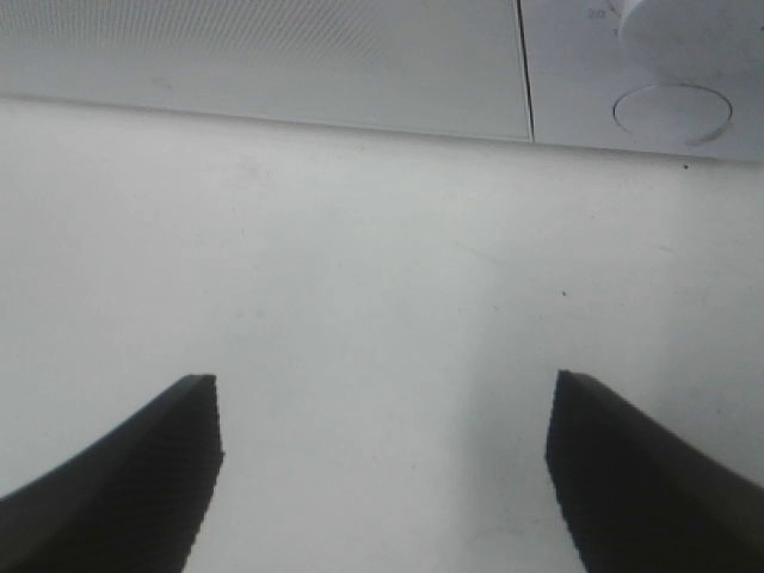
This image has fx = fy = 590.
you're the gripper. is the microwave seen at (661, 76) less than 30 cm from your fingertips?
Yep
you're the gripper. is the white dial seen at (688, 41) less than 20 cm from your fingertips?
Yep
